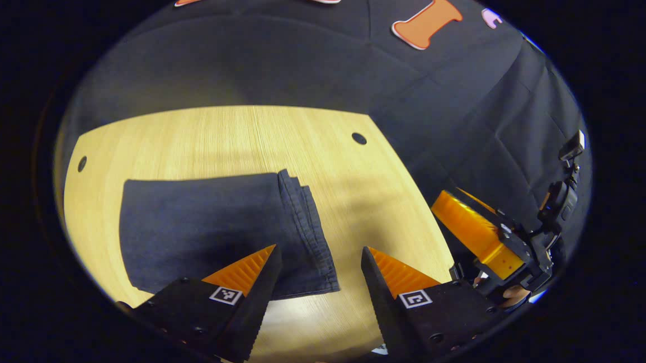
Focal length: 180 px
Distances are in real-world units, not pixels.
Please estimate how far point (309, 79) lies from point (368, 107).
about 8 inches
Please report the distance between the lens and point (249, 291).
about 3 inches
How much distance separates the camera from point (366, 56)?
about 11 inches
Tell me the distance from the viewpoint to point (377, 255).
about 5 inches
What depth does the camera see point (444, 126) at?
about 21 inches
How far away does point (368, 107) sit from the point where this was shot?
about 18 inches
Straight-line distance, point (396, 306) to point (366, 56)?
about 17 inches
